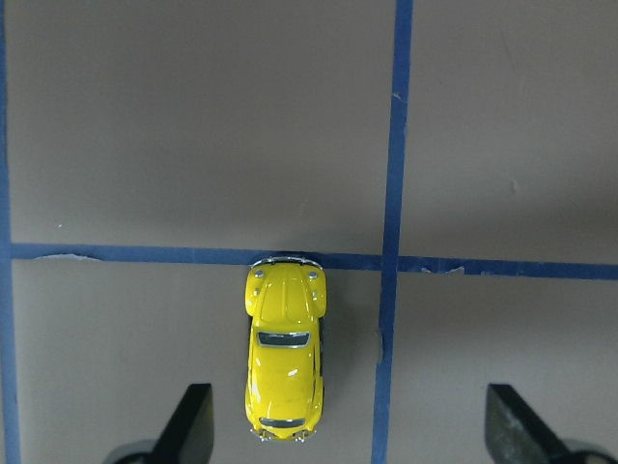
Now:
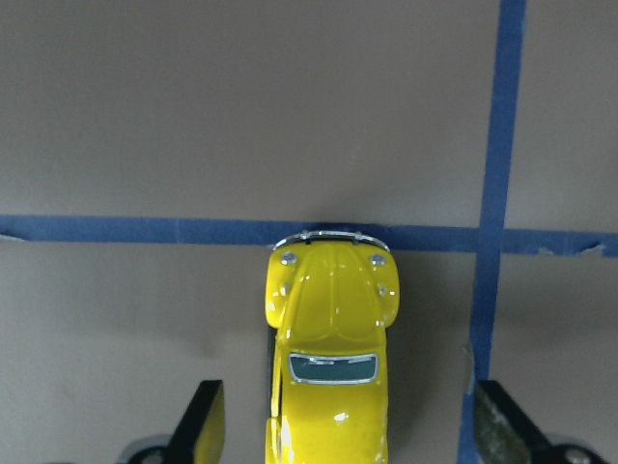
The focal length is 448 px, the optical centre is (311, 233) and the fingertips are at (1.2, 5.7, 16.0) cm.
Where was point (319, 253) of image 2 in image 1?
[277, 270]
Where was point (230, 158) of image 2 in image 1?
[225, 210]
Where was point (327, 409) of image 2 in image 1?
[278, 363]
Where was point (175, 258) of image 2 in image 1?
[191, 272]
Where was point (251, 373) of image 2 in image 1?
[238, 345]
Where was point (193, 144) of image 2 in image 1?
[203, 202]
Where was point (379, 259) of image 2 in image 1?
[314, 274]
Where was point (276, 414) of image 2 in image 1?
[250, 368]
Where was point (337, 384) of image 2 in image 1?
[285, 348]
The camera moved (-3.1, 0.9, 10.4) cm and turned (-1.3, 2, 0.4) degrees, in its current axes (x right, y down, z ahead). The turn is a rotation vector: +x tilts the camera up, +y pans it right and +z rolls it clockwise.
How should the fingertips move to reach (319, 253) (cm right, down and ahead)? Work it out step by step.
Match in image 1: (277, 270)
Lens distortion: small
With the camera's turn undone = (277, 270) rotated by (1.3, -2, -0.4) degrees = (262, 260)
Disparity in x = 262 - 319 = -57 px
Pixels from centre = 262 - 311 = -49 px
Depth = (focal length · move right - pixels from centre · move ahead) / disparity = (448 · (-3.1) - (-49) · 10.4) / (-57) = (-1388.8 - (-509.6)) / (-57) = -879.2 / (-57) = 15.4 cm
Right of the camera = (x - centre x) · depth / focal length = (319 - 311) · 15.4 / 448 = 0.3 cm
Down from the camera = (y - centre y) · depth / focal length = (253 - 233) · 15.4 / 448 = 0.7 cm
Offset = (right, down, depth) - fingertips = (0.3, 0.7, 15.4) - (1.2, 5.7, 16.0) = (-0.9, -5.0, -0.6) cm
If I closed now, would that point be between the fingertips? no
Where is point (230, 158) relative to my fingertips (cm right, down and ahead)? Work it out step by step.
Match in image 1: (225, 210)
Lens distortion: small
With the camera's turn undone = (225, 210) rotated by (1.3, -2, -0.4) degrees = (208, 200)
Disparity in y = 200 - 158 = 42 px
Pixels from centre = 200 - 233 = -33 px
Depth = (focal length · move down - pixels from centre · move ahead) / disparity = (448 · 0.9 - (-33) · 10.4) / 42 = (403.2 - (-343.2)) / 42 = 746.4 / 42 = 17.8 cm
Right of the camera = (x - centre x) · depth / focal length = (230 - 311) · 17.8 / 448 = -3.2 cm
Down from the camera = (y - centre y) · depth / focal length = (158 - 233) · 17.8 / 448 = -3.0 cm
Offset = (right, down, depth) - fingertips = (-3.2, -3.0, 17.8) - (1.2, 5.7, 16.0) = (-4.4, -8.7, 1.8) cm
If I closed now, would that point be between the fingertips? no
